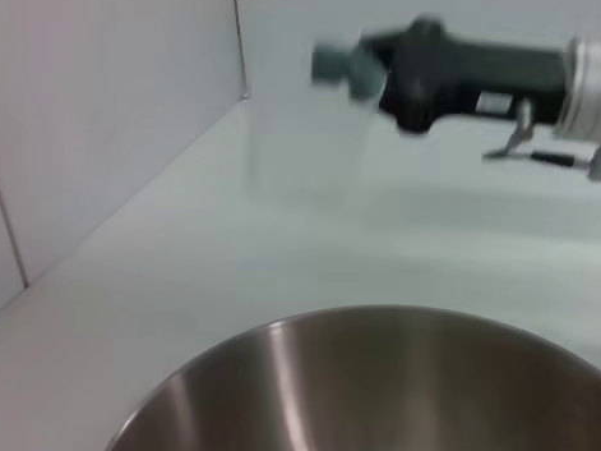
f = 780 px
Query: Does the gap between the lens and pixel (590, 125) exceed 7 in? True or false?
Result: True.
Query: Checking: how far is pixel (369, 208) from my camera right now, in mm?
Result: The camera is 647 mm from pixel (369, 208).
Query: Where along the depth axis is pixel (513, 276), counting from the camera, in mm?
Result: Somewhere near 545 mm.
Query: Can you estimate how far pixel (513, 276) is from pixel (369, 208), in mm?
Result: Roughly 146 mm.
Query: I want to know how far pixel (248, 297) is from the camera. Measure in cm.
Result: About 54.8 cm from the camera.
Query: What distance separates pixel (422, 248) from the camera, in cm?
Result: Approximately 58.7 cm.
